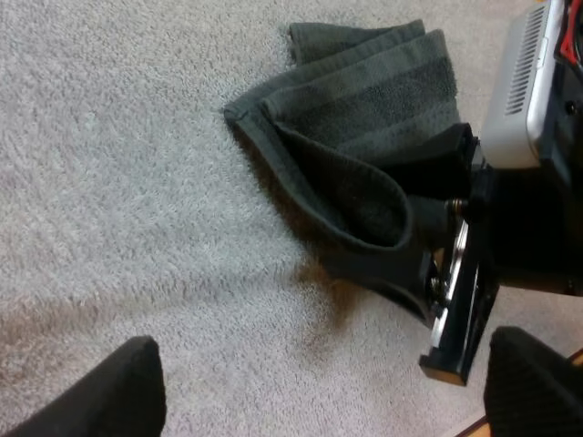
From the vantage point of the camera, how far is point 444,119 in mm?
432

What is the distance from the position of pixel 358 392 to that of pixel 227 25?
23.3 cm

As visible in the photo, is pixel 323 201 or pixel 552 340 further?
pixel 552 340

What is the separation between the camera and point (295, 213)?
0.334 meters

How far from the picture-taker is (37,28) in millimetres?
258

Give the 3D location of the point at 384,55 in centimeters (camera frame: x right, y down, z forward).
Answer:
(5.8, -12.3, 39.6)

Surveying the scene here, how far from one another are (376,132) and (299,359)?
166 mm

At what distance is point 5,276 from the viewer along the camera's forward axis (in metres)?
0.229

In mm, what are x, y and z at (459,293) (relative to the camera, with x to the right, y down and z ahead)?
(70, 29, 249)

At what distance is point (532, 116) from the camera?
0.196m

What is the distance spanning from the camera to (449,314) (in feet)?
0.811

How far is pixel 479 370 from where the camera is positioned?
0.417m

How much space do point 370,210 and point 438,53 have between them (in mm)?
177

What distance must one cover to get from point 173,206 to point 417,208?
0.135 metres

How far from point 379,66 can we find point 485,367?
9.33 inches

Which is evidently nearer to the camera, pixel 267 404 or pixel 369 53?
pixel 267 404

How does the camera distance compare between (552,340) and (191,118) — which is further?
(552,340)

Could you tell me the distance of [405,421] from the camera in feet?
1.177

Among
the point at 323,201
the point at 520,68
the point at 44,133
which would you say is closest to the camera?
the point at 520,68

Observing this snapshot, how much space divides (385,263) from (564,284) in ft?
0.263

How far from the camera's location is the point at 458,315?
246 millimetres

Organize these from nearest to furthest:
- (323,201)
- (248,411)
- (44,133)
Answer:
1. (44,133)
2. (248,411)
3. (323,201)

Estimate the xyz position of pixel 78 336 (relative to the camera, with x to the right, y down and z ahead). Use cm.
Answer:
(-9.7, 4.7, 24.2)
